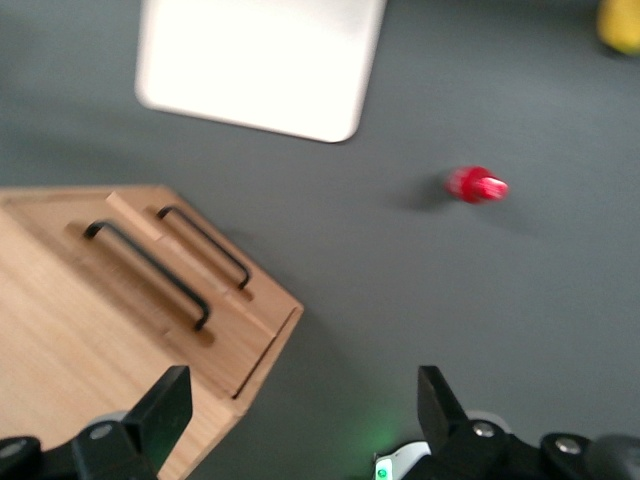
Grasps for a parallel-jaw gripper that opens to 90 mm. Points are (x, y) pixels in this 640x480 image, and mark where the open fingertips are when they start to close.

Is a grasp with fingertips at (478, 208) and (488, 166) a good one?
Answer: Yes

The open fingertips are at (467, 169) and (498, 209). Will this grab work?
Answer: Yes

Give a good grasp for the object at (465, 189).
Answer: [[476, 208], [484, 166]]

